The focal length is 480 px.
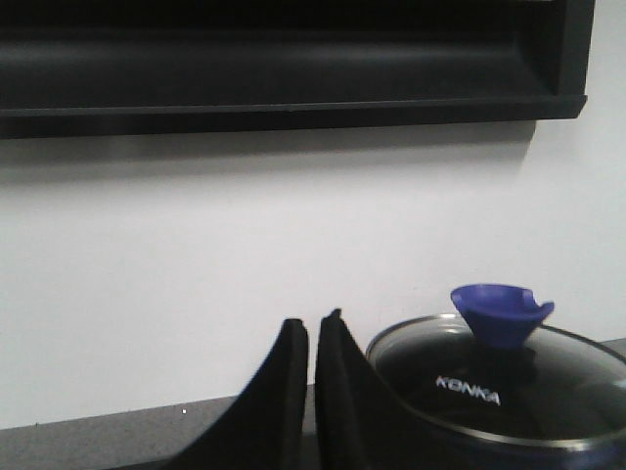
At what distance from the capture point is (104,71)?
42.9 centimetres

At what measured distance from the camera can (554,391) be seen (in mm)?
270

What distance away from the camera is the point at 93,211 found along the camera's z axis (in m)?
0.48

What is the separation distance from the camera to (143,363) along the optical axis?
52.2 cm

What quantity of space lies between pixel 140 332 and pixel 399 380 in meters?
0.33

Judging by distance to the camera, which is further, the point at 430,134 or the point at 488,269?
the point at 488,269

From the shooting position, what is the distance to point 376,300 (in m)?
0.57

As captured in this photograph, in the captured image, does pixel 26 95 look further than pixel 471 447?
Yes

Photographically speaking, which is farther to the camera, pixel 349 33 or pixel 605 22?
pixel 605 22

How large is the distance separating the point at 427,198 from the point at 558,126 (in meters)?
0.18

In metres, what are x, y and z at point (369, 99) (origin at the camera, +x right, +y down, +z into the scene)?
(0.055, -0.114, 0.473)

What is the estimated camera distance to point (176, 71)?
0.44m

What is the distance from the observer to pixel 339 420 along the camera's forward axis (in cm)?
7.0

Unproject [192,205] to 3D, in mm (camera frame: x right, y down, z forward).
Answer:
(-127, -11, 503)

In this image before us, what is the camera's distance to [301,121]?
17.84 inches

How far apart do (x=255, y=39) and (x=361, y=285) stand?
0.955 ft

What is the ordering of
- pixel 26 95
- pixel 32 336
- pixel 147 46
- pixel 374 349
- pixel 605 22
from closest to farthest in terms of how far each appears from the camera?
pixel 374 349, pixel 26 95, pixel 147 46, pixel 32 336, pixel 605 22

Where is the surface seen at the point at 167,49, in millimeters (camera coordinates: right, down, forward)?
(-135, -154, 449)

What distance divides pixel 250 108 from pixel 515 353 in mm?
289

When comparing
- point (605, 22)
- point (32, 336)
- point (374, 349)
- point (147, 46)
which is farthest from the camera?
point (605, 22)

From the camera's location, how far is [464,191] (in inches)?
22.48

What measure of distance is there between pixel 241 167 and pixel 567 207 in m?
0.41

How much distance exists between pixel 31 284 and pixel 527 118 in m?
0.53
